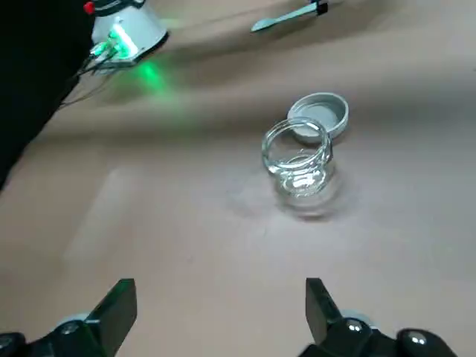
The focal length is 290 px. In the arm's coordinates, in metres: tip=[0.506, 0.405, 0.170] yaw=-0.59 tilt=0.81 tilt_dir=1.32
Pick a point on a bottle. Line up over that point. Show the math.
Bottle: pixel (297, 166)
Where the gripper would land: (287, 330)
Offset right in the image: about 0.038 m
Offset up in the image: about 0.166 m
Image right, in the arm's axes = (cos(yaw), sin(yaw)) = (cos(-0.59), sin(-0.59)) = (0.831, -0.556)
Image up, in the arm's axes = (-sin(yaw), cos(yaw)) = (0.556, 0.831)
Move = offset right * image right + offset up * image up = 0.038 * (0.831, -0.556) + 0.166 * (0.556, 0.831) = (0.124, 0.117) m
New position = tip + move = (0.506, 0.405) + (0.124, 0.117) = (0.630, 0.522) m
Distance to move = sqrt(0.124^2 + 0.117^2) = 0.170 m
Already lined up (within 0.02 m)? 0.170 >= 0.02, so no
